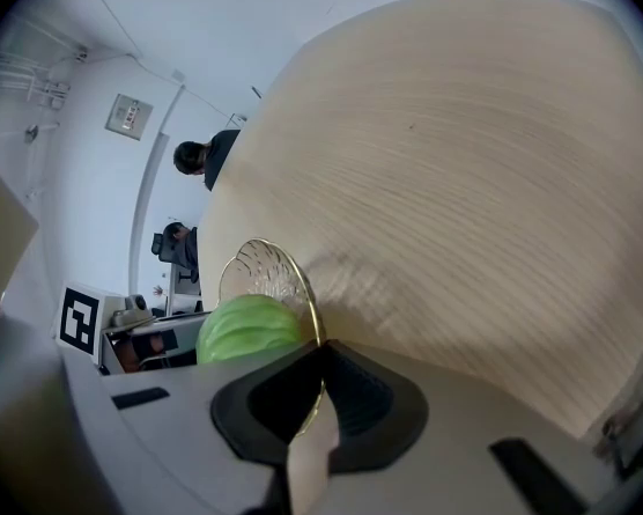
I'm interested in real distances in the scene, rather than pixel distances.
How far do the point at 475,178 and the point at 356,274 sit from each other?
4.42 inches

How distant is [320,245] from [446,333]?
0.127m

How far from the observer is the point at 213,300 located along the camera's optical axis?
36.9 cm

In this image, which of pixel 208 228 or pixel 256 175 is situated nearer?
pixel 256 175

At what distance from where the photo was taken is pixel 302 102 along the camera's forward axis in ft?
0.922

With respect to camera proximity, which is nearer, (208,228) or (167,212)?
(208,228)

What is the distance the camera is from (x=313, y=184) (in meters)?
0.198

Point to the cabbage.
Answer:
[244,324]

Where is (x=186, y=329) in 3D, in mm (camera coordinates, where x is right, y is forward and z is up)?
(-121, 128, -64)

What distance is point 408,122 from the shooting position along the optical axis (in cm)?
12.7

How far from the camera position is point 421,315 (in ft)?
0.329

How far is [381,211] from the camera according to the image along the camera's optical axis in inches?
5.27

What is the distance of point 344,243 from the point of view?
153 mm

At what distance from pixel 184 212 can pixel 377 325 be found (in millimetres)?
3164

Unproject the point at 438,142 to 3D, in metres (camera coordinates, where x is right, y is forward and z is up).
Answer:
(0.092, 0.108, 0.091)

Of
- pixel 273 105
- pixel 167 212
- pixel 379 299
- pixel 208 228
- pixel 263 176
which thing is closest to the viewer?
pixel 379 299

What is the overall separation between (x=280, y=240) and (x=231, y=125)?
9.219 feet

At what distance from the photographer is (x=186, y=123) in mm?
1628
